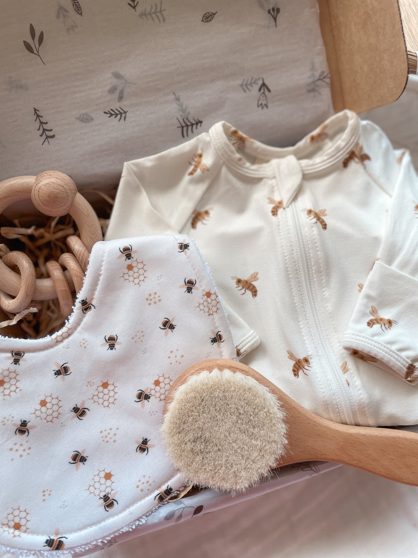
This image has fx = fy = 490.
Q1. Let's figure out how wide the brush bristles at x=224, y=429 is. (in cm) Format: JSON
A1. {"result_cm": 5.5}

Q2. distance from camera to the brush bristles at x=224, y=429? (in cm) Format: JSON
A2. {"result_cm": 21.8}

